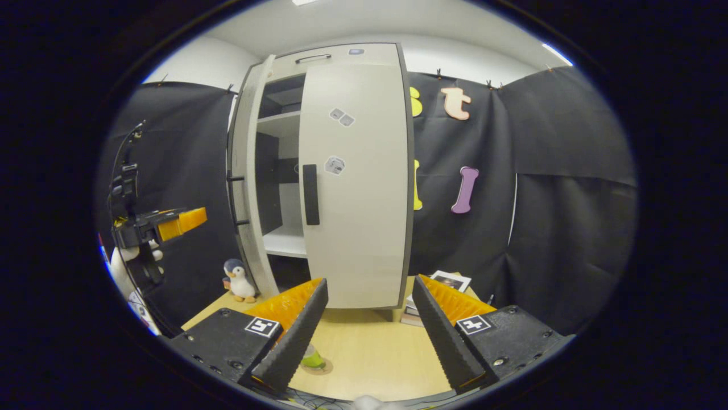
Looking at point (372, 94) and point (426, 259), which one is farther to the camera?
point (426, 259)

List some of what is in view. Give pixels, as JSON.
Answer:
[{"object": "white glove", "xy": [118, 259]}]

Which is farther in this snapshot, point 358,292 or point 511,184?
point 511,184

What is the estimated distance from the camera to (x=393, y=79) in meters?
0.352

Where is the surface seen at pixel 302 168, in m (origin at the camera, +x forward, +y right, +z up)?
(0.390, -0.143, 0.105)

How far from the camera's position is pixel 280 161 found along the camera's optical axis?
71.9 cm

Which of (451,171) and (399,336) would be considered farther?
(451,171)

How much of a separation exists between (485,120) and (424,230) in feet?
2.878

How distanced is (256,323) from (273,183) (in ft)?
2.431

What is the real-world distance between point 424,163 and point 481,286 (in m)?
1.053

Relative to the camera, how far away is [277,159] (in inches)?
27.75

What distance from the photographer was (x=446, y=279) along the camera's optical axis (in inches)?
24.99

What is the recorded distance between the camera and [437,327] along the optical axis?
78 mm

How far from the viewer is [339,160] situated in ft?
1.315

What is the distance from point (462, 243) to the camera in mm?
986

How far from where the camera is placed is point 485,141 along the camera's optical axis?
839mm

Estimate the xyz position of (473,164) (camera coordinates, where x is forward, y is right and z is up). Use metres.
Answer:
(0.882, 0.621, 0.289)

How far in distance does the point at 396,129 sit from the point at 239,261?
835 mm
